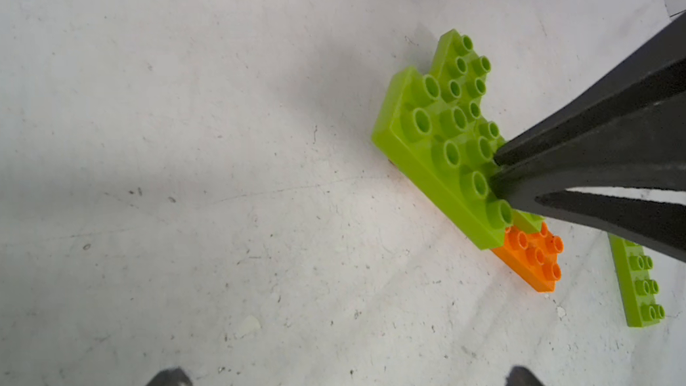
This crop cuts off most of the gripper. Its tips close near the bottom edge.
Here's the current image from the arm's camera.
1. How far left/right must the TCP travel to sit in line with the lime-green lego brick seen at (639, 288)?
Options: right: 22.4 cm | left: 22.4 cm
right: 22.4 cm
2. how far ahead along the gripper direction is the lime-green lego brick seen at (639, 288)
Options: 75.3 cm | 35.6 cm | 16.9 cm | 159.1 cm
16.9 cm
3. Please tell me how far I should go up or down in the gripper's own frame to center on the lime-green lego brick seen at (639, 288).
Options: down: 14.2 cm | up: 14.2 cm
down: 14.2 cm
